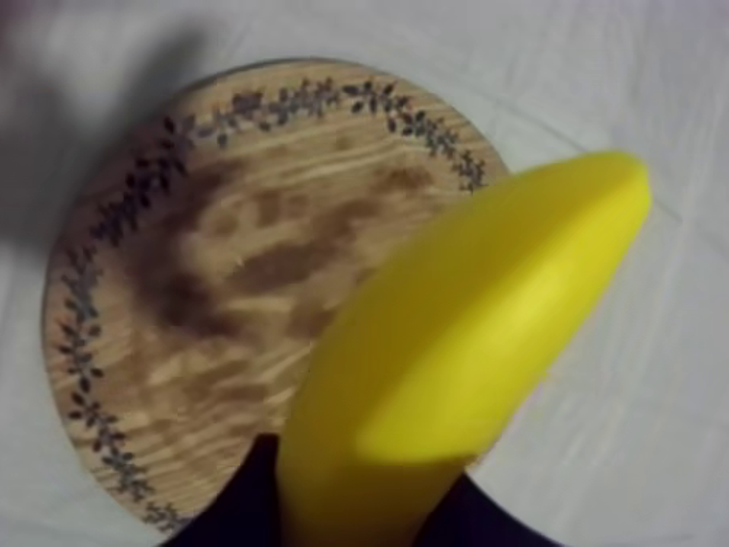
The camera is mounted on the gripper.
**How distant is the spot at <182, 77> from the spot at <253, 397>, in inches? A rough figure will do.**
7

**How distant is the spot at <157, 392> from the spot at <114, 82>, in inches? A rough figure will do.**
7

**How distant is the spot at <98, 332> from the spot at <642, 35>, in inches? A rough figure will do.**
17

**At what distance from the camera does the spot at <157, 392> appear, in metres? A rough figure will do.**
0.30

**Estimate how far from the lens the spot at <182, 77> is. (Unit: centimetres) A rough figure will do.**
27

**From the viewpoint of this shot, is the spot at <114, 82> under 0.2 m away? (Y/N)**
N

